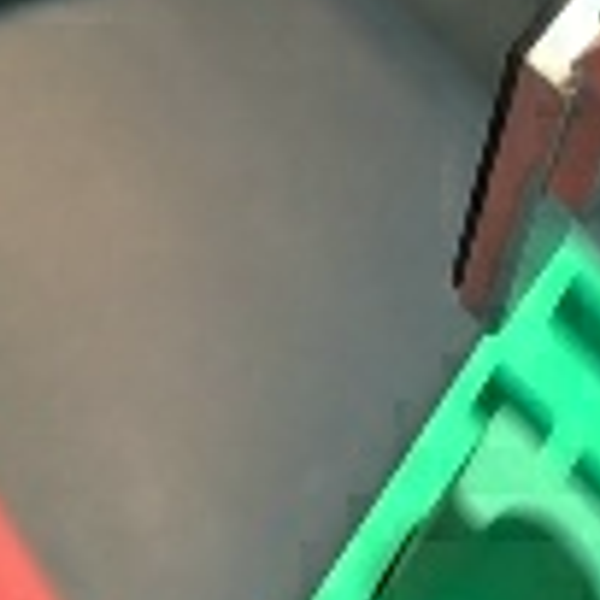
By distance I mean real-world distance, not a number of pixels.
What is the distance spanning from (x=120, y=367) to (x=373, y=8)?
1.001ft

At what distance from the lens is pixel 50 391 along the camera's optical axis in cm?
33.6

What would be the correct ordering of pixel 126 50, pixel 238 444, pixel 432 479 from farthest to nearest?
pixel 126 50 > pixel 238 444 > pixel 432 479

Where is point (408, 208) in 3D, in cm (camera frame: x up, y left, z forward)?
(3.6, -5.6, 48.6)

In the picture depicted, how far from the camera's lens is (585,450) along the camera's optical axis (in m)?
0.361

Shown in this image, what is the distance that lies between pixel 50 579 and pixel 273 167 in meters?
0.211

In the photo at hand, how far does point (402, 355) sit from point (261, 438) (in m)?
0.088

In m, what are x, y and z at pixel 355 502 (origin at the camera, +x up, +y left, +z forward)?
(-0.059, -0.021, 0.369)

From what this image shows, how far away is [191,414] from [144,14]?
19.8 centimetres

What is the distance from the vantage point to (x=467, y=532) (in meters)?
0.250

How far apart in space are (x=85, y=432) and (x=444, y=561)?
140 millimetres

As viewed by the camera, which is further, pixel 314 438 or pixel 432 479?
pixel 314 438

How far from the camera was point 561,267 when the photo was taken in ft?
1.379

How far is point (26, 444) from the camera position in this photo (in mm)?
320

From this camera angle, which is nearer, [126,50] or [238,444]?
[238,444]

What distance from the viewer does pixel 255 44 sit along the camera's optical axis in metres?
0.511

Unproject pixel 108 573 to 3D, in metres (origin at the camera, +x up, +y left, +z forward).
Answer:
(-0.068, 0.064, 0.309)

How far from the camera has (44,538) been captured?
30.5 cm

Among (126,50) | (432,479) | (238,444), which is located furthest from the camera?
(126,50)

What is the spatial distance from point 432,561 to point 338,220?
0.703 feet

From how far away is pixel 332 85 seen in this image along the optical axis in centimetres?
52.0

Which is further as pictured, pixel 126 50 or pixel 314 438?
pixel 126 50

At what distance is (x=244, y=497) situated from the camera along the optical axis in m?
0.348
